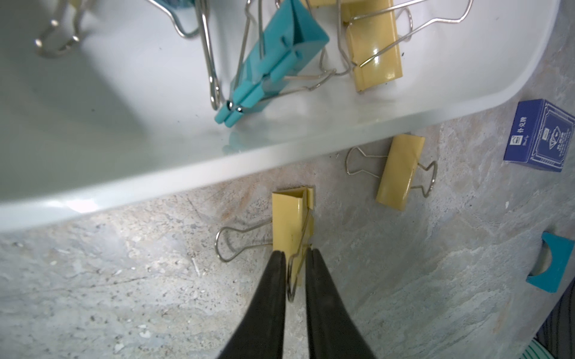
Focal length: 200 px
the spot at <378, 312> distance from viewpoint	17.9 cm
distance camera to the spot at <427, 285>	20.1 cm
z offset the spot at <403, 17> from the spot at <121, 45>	4.8 cm
